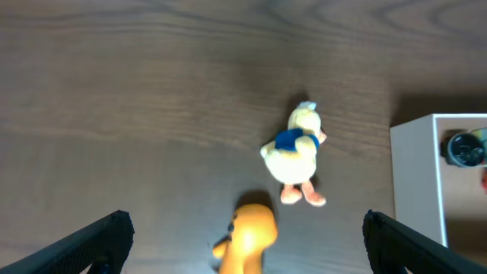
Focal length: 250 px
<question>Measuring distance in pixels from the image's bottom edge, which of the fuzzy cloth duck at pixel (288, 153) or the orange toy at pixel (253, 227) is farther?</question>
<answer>the fuzzy cloth duck</answer>
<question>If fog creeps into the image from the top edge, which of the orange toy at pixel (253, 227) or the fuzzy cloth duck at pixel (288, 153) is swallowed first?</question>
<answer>the fuzzy cloth duck</answer>
